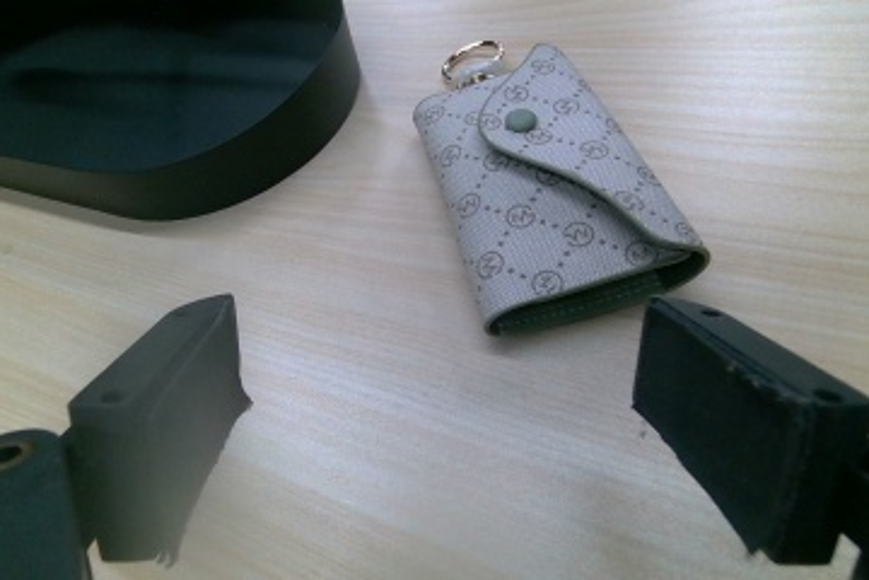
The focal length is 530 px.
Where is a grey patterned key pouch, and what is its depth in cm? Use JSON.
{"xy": [578, 235], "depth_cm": 15.3}
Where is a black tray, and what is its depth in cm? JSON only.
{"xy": [136, 109], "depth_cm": 27.9}
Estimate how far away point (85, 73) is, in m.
0.314
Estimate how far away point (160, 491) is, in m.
0.069
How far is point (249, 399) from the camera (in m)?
0.165
